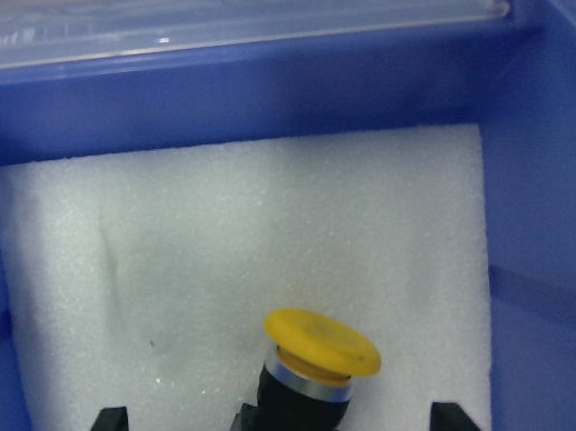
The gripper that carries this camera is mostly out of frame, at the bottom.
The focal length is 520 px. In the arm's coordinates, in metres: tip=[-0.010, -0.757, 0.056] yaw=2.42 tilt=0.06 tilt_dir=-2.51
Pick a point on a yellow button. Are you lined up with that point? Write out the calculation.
Yellow button: pixel (315, 338)
Where the gripper would land: (275, 419)
Gap right in the picture ≈ 0.012 m
Gap up in the picture ≈ 0.026 m
Picture right, in the arm's axes = (cos(yaw), sin(yaw)) = (cos(2.42), sin(2.42)) = (-0.751, 0.661)
Picture up, in the arm's axes = (-sin(yaw), cos(yaw)) = (-0.661, -0.751)
Move = gap right × picture right + gap up × picture up = 0.012 × (-0.751, 0.661) + 0.026 × (-0.661, -0.751) = (-0.026, -0.012) m
New position = tip + move = (-0.010, -0.757) + (-0.026, -0.012) = (-0.036, -0.769) m
Length of the move = √((-0.026)² + (-0.012)²) = 0.029 m
Lined up (within 0.02 m)? 0.029 ≥ 0.02, so no
